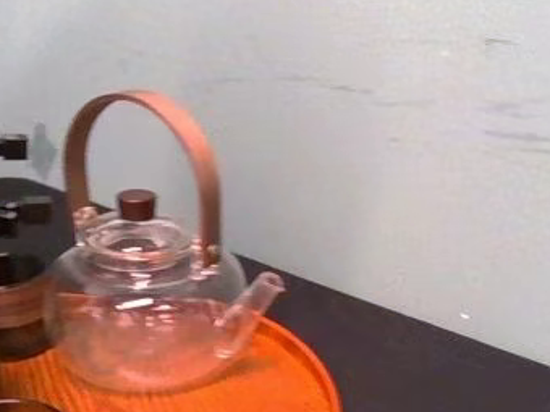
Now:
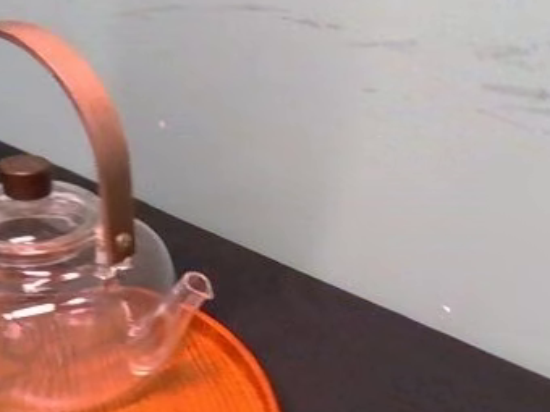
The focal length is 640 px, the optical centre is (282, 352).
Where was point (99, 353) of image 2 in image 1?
[192, 338]
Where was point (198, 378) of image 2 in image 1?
[264, 366]
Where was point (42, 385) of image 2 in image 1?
[145, 364]
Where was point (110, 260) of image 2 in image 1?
[203, 265]
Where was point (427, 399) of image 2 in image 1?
[451, 382]
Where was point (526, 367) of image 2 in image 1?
[532, 360]
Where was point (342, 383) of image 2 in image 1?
[380, 371]
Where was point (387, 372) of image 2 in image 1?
[416, 363]
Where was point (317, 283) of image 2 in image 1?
[353, 300]
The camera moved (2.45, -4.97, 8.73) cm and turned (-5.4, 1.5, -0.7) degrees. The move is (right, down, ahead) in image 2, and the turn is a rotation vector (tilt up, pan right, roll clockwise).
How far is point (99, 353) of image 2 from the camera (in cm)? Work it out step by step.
Match in image 1: (192, 338)
Lens distortion: small
Without the rotation = (192, 338) rotated by (5.4, -1.5, 0.7) degrees = (175, 276)
Disparity in y = 276 - 353 = -77 px
Pixels from centre = 276 - 352 = -76 px
Depth = (focal length × move down - pixels from centre × move ahead) / disparity = (640 × (-4.97) - (-76) × 8.73) / (-77) = (-3180.8 - (-663.48)) / (-77) = -2517.32 / (-77) = 32.7 cm
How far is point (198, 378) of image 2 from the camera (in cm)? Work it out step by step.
Match in image 1: (264, 366)
Lens distortion: small
Without the rotation = (264, 366) rotated by (5.4, -1.5, 0.7) degrees = (247, 305)
Disparity in y = 305 - 378 = -73 px
Pixels from centre = 305 - 352 = -47 px
Depth = (focal length × move down - pixels from centre × move ahead) / disparity = (640 × (-4.97) - (-47) × 8.73) / (-73) = (-3180.8 - (-410.31)) / (-73) = -2770.49 / (-73) = 38.0 cm
